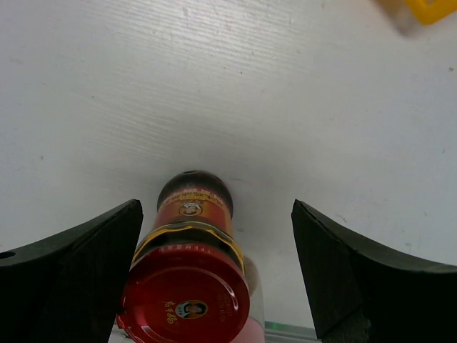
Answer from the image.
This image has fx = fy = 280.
L/R offset from the fingertips to the red-lidded jar at (186, 294) - 0.5 in left.
the yellow bin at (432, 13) distance from fingertips - 8.0 in.
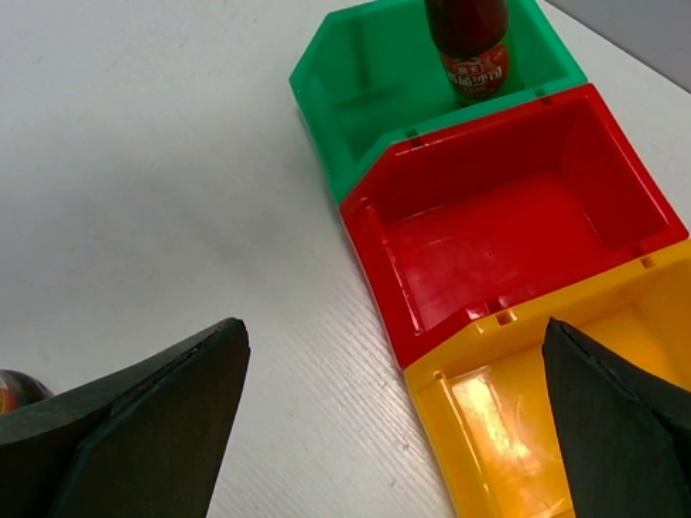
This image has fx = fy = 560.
L/R offset from the fingertips to the yellow bin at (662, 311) - 6.2 in right.
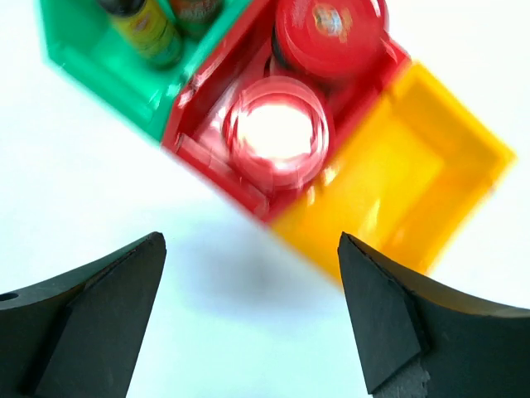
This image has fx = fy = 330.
L/R offset from the fingertips to the red-lidded jar at (277, 128) - 0.5 in right.
